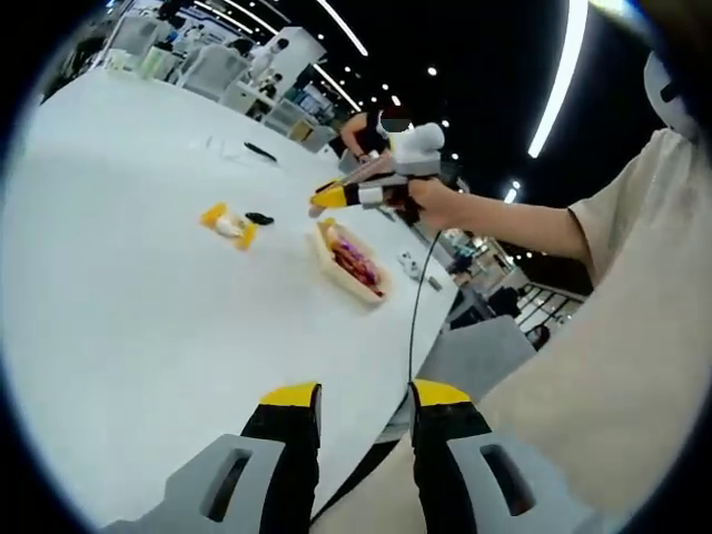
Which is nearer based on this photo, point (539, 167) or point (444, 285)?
point (444, 285)

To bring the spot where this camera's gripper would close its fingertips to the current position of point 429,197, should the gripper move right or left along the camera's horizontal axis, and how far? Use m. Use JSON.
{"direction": "right", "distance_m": 0.100}

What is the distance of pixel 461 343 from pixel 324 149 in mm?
1677

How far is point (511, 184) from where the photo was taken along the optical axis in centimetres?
355.6

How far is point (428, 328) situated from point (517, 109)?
3.31 metres

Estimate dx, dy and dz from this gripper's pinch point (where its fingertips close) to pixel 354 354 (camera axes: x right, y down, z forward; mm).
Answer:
(-6, 60, 182)

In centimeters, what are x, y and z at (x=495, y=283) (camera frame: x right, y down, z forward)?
(291.9, 23.3, 451.2)

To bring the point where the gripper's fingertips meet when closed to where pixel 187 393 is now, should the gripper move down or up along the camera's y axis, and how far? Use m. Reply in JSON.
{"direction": "down", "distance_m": 0.037}

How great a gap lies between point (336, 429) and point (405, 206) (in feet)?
1.03

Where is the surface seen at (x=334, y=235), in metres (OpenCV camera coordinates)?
(-0.055, -0.077, 0.487)

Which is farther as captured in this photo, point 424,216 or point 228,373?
point 424,216

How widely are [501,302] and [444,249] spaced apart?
1682mm

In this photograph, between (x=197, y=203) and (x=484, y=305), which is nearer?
(x=197, y=203)

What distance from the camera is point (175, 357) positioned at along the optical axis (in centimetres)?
13.0

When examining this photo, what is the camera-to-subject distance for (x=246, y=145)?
1.719ft

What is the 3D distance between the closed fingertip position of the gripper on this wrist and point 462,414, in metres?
0.07

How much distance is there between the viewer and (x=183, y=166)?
0.28 m

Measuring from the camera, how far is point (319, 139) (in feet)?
13.59

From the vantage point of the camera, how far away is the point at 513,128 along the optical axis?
2.44 m

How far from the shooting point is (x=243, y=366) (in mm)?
176

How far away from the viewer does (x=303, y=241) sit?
0.42m

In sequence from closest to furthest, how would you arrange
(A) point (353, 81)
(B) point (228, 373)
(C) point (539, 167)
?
(B) point (228, 373) < (C) point (539, 167) < (A) point (353, 81)

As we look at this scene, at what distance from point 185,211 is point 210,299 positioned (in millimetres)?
135

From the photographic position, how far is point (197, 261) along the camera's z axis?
209mm

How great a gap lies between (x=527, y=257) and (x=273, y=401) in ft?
19.85

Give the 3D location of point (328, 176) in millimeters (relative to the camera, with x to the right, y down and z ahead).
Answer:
(-156, -470, 1085)

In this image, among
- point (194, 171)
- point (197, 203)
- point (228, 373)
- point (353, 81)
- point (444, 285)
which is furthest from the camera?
point (353, 81)
